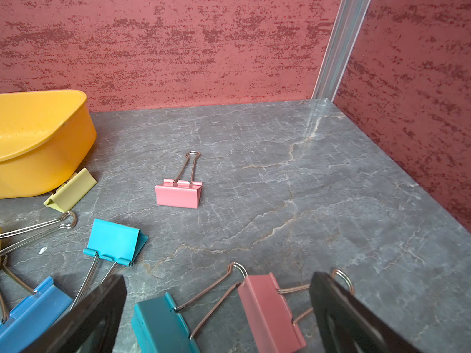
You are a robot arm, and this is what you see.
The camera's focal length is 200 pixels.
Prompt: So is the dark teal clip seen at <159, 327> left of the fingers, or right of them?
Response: left

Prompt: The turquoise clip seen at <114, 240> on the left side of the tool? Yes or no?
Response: yes

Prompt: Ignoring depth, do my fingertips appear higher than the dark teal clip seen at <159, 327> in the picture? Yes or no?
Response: yes

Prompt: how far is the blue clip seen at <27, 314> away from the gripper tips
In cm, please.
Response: approximately 15.7 cm

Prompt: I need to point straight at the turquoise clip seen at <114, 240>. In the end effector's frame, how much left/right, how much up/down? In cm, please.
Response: left by 9.9 cm and down by 5.2 cm

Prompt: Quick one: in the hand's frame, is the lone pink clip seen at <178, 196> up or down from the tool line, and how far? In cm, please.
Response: down by 3.6 cm

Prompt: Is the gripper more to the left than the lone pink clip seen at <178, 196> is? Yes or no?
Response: no

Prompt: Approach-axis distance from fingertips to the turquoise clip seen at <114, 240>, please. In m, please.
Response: approximately 0.082 m

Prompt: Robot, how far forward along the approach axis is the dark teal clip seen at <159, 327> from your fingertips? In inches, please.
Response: approximately 0.8 in

